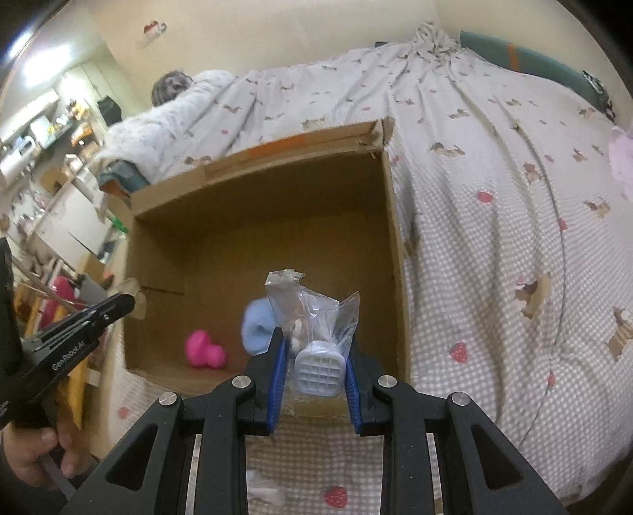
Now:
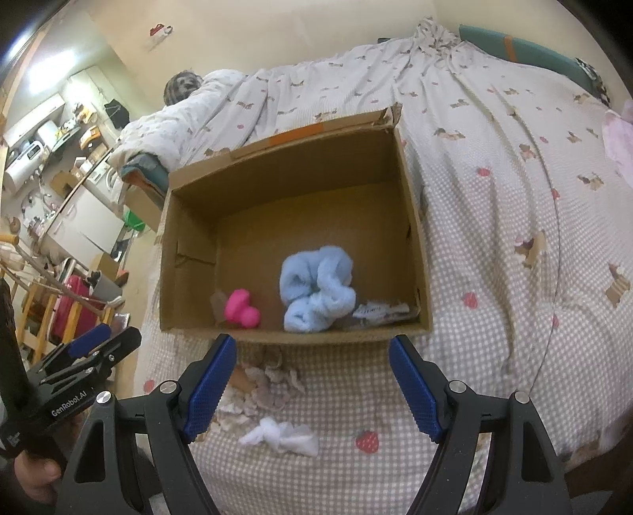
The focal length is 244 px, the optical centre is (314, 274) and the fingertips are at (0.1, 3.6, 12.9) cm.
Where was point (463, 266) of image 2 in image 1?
[455, 312]
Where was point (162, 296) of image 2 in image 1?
[125, 332]
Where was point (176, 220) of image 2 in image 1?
[139, 247]
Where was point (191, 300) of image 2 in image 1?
[154, 336]
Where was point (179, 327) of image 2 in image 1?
[141, 367]
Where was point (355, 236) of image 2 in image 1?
[335, 275]
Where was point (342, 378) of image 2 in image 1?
[311, 434]
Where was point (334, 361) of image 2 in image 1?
[303, 418]
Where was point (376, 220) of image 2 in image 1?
[359, 257]
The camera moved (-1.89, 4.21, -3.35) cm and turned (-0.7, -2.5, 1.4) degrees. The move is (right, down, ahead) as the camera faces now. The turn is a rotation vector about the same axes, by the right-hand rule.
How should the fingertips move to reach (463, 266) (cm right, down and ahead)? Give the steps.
Same point in image 1: (455, 312)
Lens distortion: too large to triangulate
Depth ≈ 24.4 cm
Right of the camera ≈ 17.2 cm
Down from the camera ≈ -0.9 cm
Offset = (right, down, depth) - fingertips = (17.2, -0.9, 24.4) - (0.1, 3.6, 12.9) = (17.1, -4.5, 11.5) cm
Between the fingers? no
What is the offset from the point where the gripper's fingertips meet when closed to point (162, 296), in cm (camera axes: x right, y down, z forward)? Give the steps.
Same point in image 1: (125, 332)
Lens distortion: too large to triangulate
Depth ≈ 24.9 cm
Right of the camera ≈ -18.2 cm
Down from the camera ≈ 2.6 cm
Offset = (right, down, depth) - fingertips = (-18.2, 2.6, 24.9) - (0.1, 3.6, 12.9) = (-18.3, -1.0, 12.0) cm
Between the fingers? no
